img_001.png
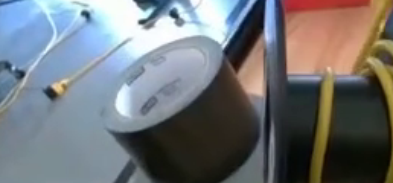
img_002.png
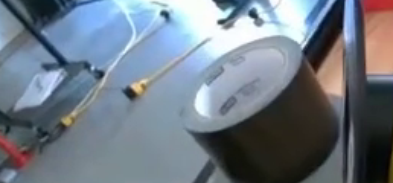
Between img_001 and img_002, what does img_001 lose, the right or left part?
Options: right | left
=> left
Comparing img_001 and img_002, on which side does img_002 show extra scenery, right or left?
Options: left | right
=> left
